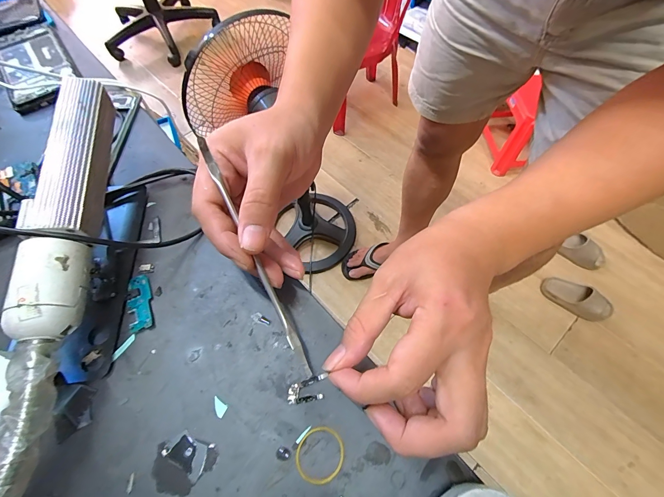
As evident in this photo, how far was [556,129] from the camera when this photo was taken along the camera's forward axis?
486 mm

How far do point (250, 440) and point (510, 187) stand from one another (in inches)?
9.91

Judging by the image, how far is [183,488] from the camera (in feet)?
0.610

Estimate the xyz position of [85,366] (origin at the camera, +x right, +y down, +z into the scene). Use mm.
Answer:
(-167, 80, 219)

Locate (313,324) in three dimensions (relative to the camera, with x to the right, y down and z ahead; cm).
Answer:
(-1.3, 5.5, 23.1)

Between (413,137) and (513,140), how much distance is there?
0.398 metres

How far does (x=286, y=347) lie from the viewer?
22.3 cm

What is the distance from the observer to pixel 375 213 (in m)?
1.198

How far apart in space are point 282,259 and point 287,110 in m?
0.116

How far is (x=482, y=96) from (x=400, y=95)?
924 millimetres

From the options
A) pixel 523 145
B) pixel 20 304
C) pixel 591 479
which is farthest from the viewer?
pixel 523 145

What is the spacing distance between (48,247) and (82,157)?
0.068 meters

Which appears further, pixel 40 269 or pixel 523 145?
pixel 523 145

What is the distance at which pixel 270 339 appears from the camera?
0.226 meters

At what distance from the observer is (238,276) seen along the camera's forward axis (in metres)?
0.251

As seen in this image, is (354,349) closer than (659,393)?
Yes

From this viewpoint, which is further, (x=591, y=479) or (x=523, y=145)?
(x=523, y=145)

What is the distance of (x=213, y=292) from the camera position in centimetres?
24.5

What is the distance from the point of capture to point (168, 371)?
0.218m

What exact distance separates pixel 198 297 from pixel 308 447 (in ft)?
0.424

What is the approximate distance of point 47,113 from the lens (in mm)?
346

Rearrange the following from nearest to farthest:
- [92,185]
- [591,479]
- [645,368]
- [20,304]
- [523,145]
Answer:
[20,304]
[92,185]
[591,479]
[645,368]
[523,145]

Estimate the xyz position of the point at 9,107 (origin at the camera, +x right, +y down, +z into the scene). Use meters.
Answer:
(-0.349, -0.153, 0.350)
